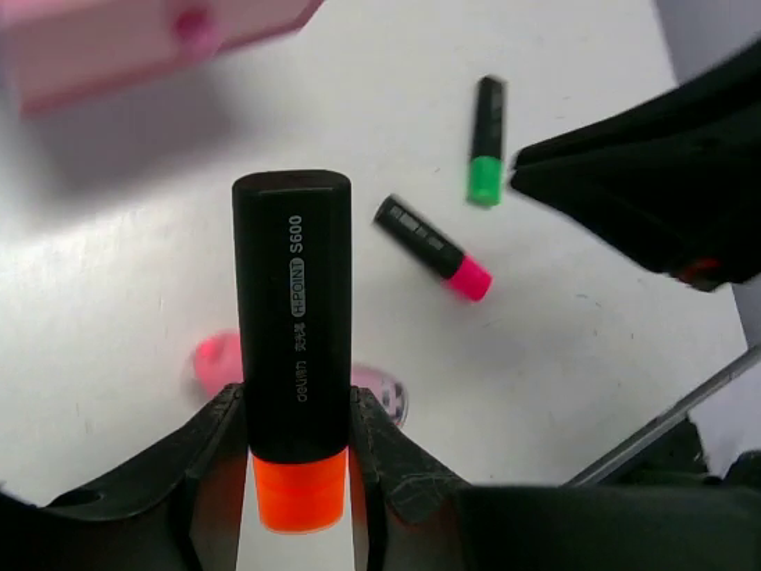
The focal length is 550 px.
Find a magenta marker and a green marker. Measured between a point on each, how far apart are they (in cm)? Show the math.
Magenta marker: pixel (407, 228), depth ≈ 39.3 cm
Green marker: pixel (485, 170), depth ≈ 42.5 cm
Difference in the image plane ≈ 8.5 cm
Depth difference = 42.5 - 39.3 = 3.2 cm
Distance = sqrt(difference in the image plane^2 + depth difference^2) = sqrt(8.5^2 + 3.2^2) = 9.1 cm
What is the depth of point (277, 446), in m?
0.139
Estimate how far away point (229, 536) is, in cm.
11.1
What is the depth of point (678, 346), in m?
0.548
